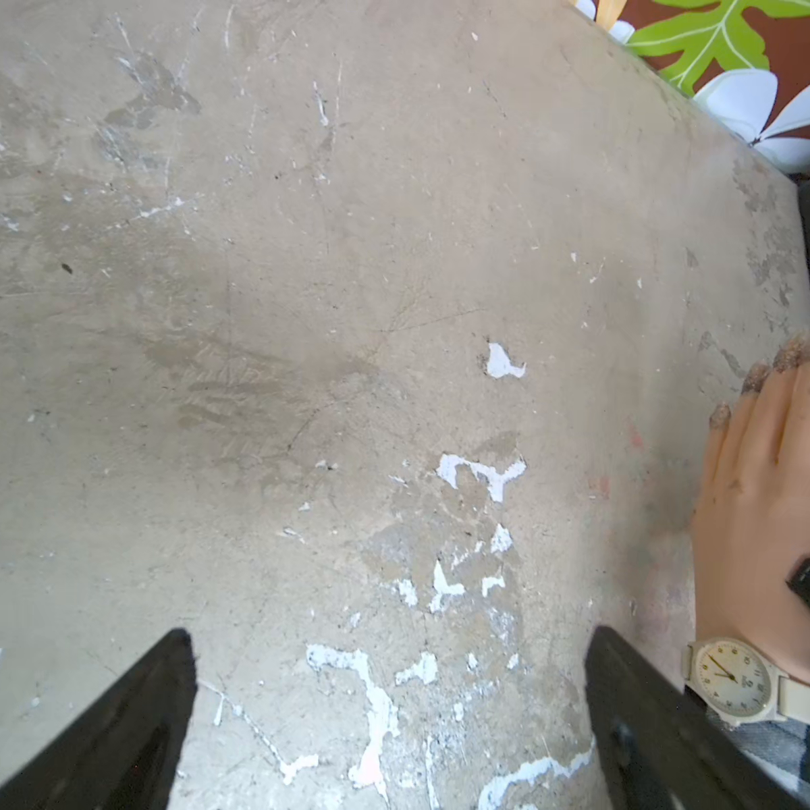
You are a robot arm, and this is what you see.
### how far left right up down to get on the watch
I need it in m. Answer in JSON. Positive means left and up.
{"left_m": -0.154, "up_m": -0.112}

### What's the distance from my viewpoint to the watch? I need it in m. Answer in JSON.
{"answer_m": 0.207}

